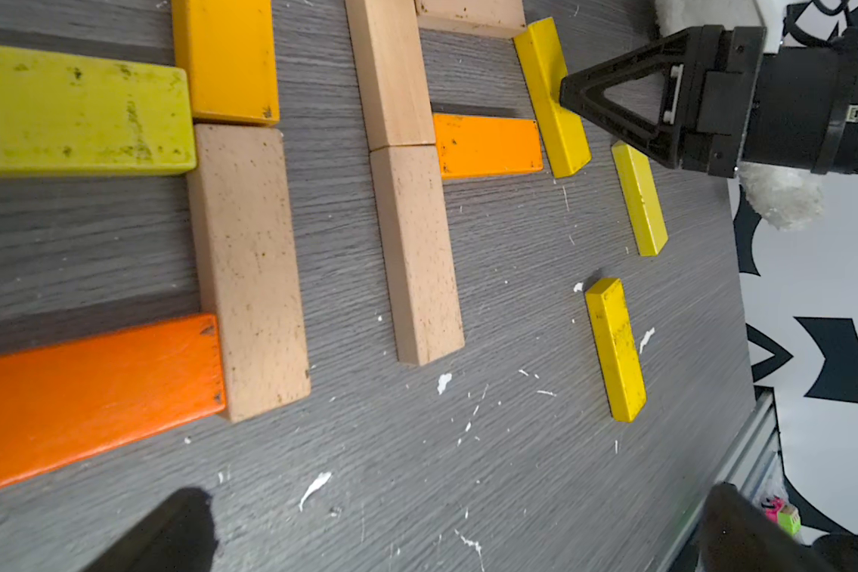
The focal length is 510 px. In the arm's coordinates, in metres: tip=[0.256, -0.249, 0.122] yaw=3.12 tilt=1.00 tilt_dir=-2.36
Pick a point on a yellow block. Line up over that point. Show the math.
Yellow block: pixel (538, 46)
Where the gripper would land: (208, 440)
Gap right in the picture ≈ 0.169 m
Gap up in the picture ≈ 0.190 m
Picture right, in the arm's axes = (cos(yaw), sin(yaw)) = (cos(3.12), sin(3.12)) = (-1.000, 0.022)
Picture up, in the arm's axes = (-sin(yaw), cos(yaw)) = (-0.022, -1.000)
Move = gap right · picture right + gap up · picture up = 0.169 · (-1.000, 0.022) + 0.190 · (-0.022, -1.000) = (-0.173, -0.186) m
Target = tip + move = (0.256, -0.249) + (-0.173, -0.186) = (0.083, -0.435) m
Length of the move = √((-0.173)² + (-0.186)²) = 0.254 m
Lined up to begin with (within 0.02 m)? 0.254 ≥ 0.02, so no
